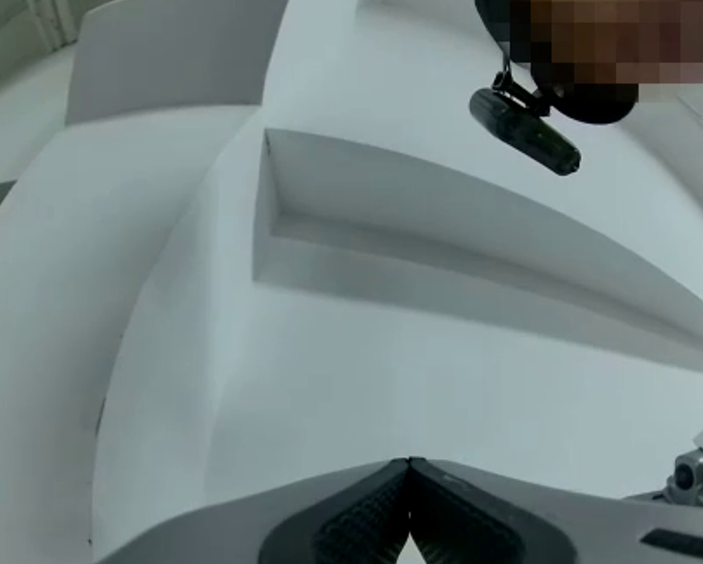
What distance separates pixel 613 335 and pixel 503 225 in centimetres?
40.4

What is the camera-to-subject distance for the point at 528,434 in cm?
30.3

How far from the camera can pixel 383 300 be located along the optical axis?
39.7 centimetres

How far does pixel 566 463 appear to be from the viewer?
277mm

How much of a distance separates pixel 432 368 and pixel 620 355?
1.609 feet

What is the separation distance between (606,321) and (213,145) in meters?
0.777

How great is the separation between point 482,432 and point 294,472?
0.266m

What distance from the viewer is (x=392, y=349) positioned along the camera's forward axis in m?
0.360

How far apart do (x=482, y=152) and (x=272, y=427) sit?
0.477 meters

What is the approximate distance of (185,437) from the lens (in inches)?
8.79

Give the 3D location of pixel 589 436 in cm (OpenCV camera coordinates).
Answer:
(42.5, 26.6, 30.1)

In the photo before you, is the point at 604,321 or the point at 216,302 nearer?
the point at 216,302

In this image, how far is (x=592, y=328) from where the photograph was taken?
1.368ft

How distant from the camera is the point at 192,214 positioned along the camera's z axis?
22.8cm

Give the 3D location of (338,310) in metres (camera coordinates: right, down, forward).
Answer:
(-0.019, 0.041, 0.383)

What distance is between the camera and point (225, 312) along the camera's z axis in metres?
0.317

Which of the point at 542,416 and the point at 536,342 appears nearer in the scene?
the point at 542,416

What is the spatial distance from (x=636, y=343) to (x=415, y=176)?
677 mm

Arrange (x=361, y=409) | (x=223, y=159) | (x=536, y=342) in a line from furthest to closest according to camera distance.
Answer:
(x=536, y=342)
(x=361, y=409)
(x=223, y=159)

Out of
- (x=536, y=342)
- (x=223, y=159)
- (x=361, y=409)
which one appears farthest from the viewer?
(x=536, y=342)

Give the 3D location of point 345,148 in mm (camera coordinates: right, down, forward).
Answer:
(-12, -176, 343)

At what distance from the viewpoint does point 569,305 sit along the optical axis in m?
0.436
